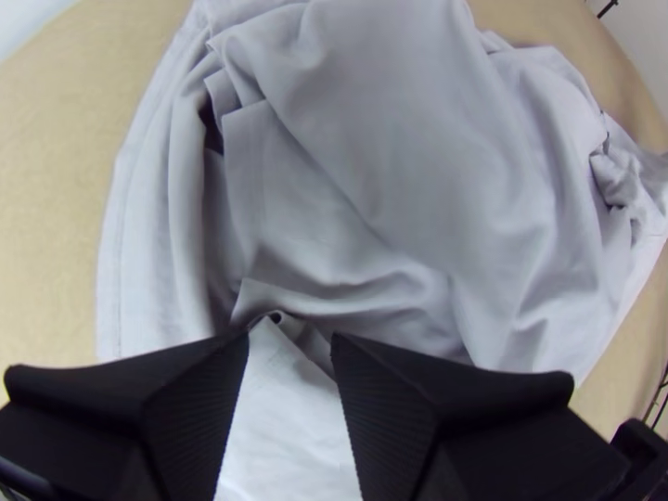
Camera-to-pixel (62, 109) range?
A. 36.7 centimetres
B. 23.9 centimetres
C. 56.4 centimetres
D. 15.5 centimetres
D
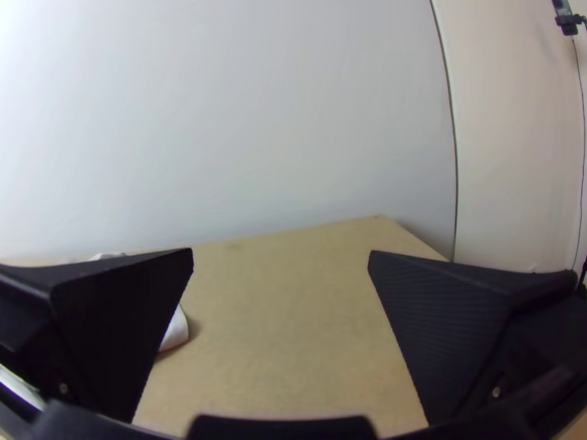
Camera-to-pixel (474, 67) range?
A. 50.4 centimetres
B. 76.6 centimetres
A
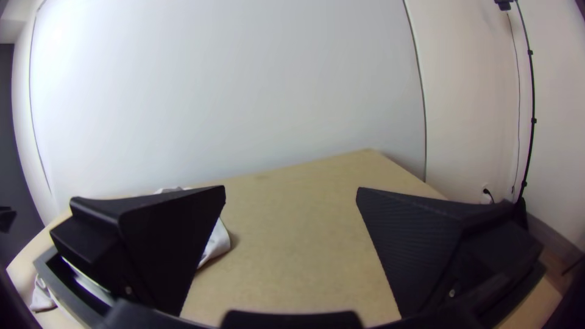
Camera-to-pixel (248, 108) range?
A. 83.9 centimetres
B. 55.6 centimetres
B
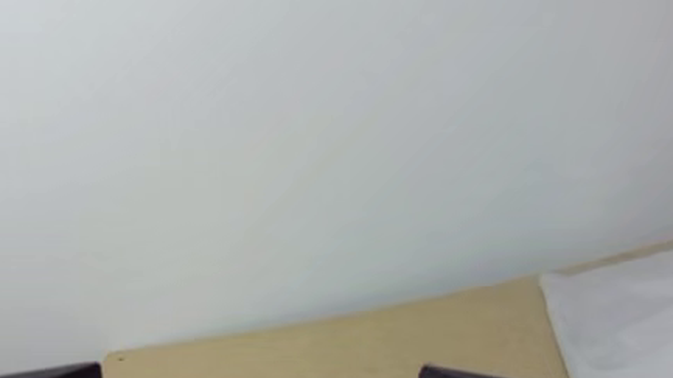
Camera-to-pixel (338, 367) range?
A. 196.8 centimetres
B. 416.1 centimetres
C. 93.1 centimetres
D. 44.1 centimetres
D
